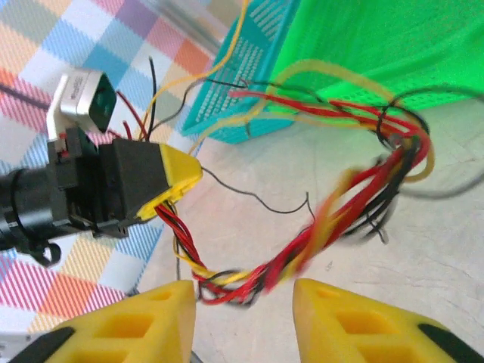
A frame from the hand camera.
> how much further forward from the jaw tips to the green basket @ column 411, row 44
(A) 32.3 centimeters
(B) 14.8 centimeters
A
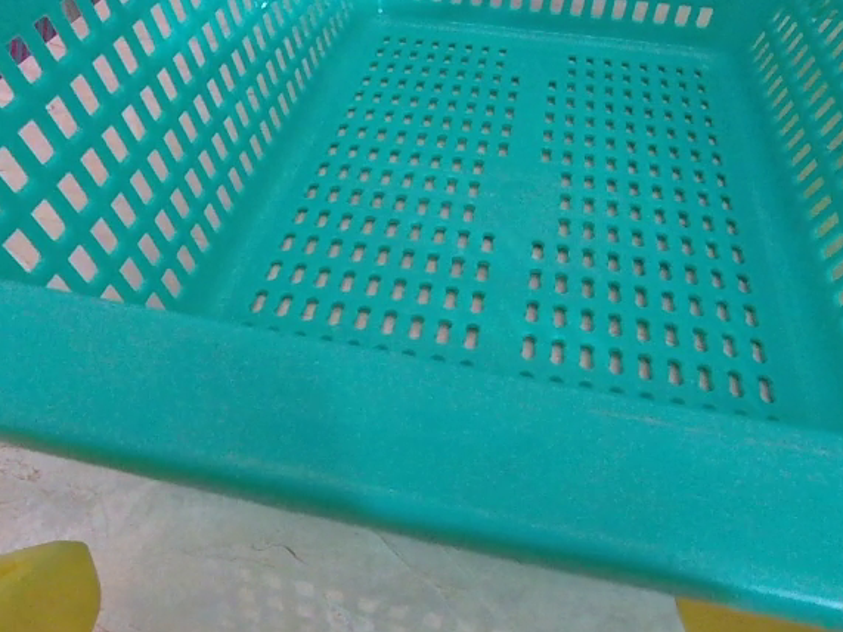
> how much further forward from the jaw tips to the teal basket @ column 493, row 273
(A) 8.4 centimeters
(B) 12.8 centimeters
B
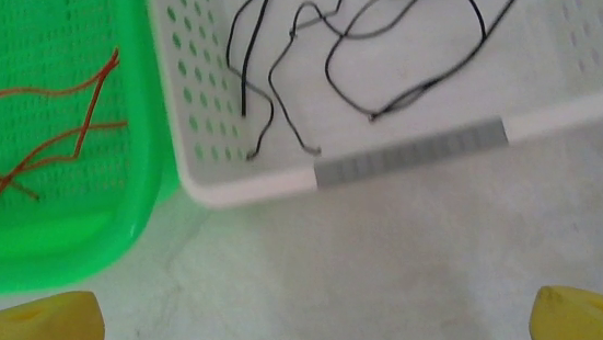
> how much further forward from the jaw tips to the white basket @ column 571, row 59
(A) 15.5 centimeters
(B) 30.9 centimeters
A
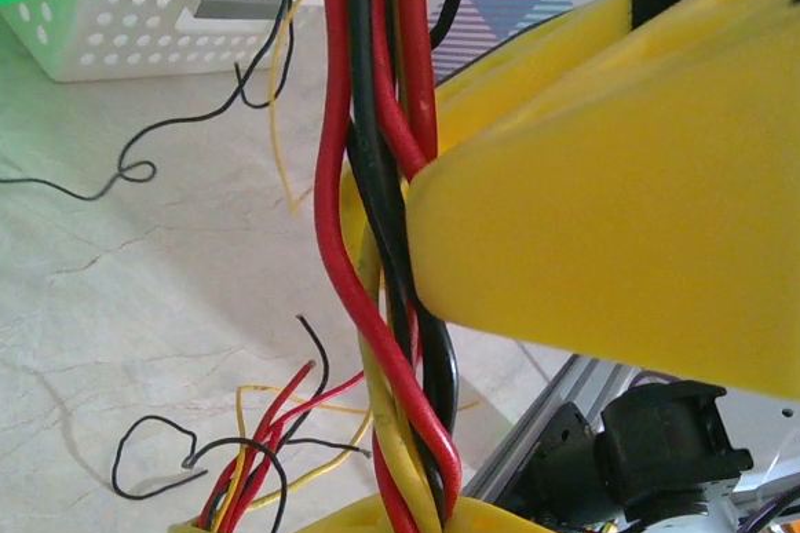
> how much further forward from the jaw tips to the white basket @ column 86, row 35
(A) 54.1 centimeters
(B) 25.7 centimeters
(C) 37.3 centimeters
B
